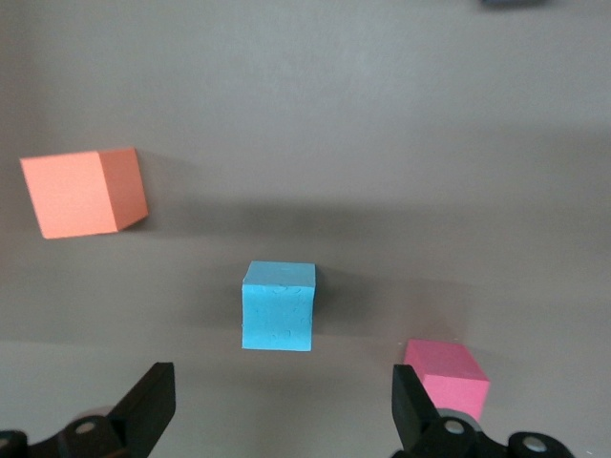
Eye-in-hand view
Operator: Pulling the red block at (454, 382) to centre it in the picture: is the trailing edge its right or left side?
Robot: Right.
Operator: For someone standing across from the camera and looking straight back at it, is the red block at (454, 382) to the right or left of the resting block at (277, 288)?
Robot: Left.
